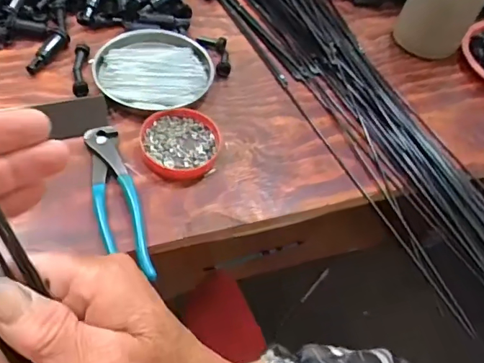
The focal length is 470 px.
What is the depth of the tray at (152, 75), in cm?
55.5
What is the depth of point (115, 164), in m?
0.42
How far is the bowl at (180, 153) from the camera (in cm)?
48.0
